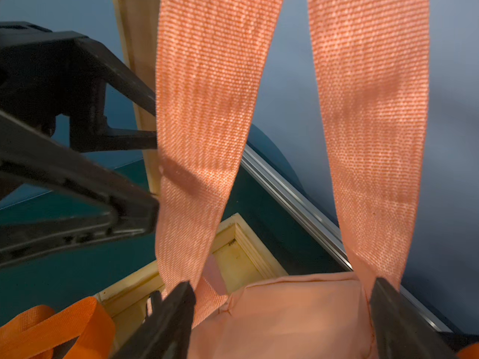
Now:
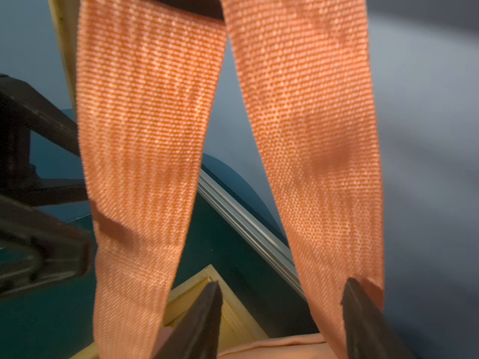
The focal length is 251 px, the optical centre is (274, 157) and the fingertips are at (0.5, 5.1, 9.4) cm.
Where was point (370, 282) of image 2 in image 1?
[405, 207]
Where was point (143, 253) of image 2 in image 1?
[201, 177]
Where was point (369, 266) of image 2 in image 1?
[405, 192]
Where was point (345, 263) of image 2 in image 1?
[383, 189]
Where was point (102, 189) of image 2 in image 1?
[173, 115]
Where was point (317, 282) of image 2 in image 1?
[353, 209]
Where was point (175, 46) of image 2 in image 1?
out of view
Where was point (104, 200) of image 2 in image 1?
[173, 126]
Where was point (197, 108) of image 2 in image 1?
[259, 41]
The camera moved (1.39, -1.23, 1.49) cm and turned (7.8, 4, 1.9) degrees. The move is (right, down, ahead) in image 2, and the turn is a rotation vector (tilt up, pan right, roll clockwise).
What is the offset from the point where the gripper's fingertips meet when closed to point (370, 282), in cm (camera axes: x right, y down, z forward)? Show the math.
In image 1: (405, 207)
Lens distortion: small, but non-square pixels can throw off triangulation
Depth by eye ≈ 9.3 cm
Right of the camera ≈ 3.6 cm
Down from the camera ≈ 4.3 cm
Offset = (right, down, depth) - fingertips = (3.6, 4.3, 9.3) - (0.5, 5.1, 9.4) = (3.1, -0.8, -0.1) cm
Would the fingertips close on that exact spot? maybe
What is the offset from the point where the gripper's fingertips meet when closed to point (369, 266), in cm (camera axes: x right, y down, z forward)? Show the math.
In image 1: (405, 192)
Lens distortion: small, but non-square pixels can throw off triangulation
Depth by eye ≈ 9.2 cm
Right of the camera ≈ 3.5 cm
Down from the camera ≈ 3.8 cm
Offset = (right, down, depth) - fingertips = (3.5, 3.8, 9.2) - (0.5, 5.1, 9.4) = (3.0, -1.3, -0.2) cm
Would the fingertips close on that exact spot? maybe
